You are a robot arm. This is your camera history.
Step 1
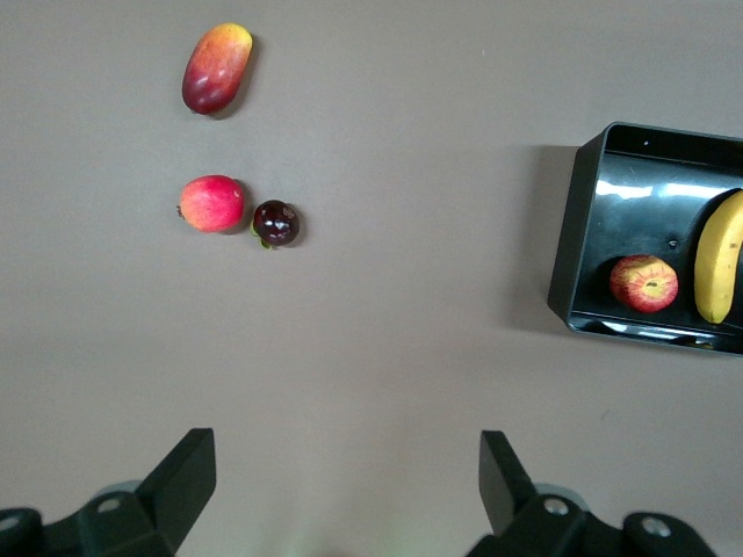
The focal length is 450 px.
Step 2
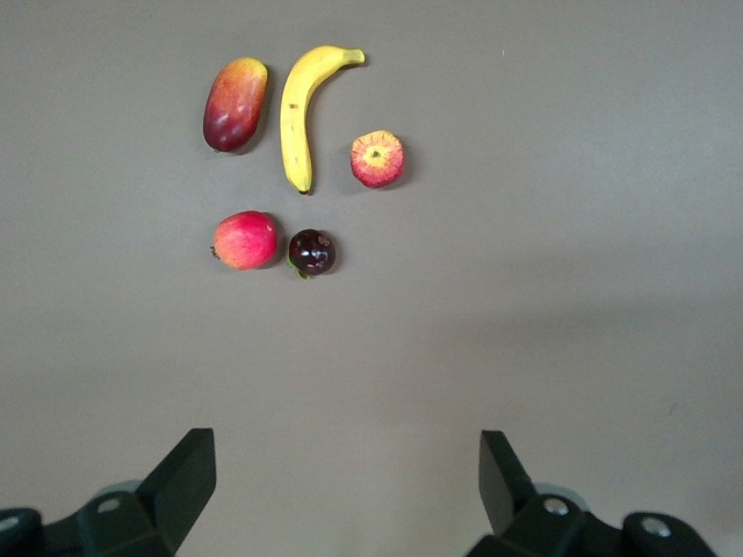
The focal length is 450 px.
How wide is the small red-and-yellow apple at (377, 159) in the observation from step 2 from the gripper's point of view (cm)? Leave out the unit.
6.5

